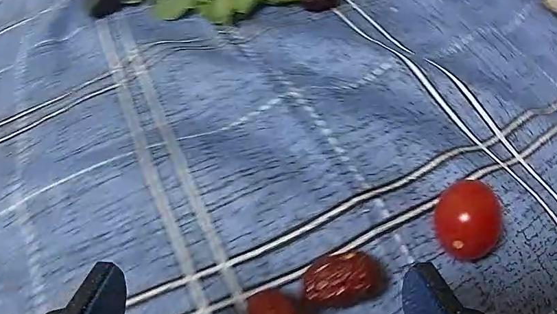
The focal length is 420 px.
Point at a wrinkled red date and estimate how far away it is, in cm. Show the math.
Pixel: (337, 280)
Edges: (303, 286), (381, 273)
Span in the image = √((381 - 303)² + (286 - 273)²) = 79 px
Physical span ≈ 2.9 cm
Distance from the camera = focal length × physical span / span in the image = 420 × 2.9 / 79 = 15.4 cm
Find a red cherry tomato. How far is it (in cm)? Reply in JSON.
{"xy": [466, 212], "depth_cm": 14.7}
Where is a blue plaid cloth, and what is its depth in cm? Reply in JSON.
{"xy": [17, 141], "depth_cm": 22.7}
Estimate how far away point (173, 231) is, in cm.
17.9
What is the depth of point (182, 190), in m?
0.19
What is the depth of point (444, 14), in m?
0.26
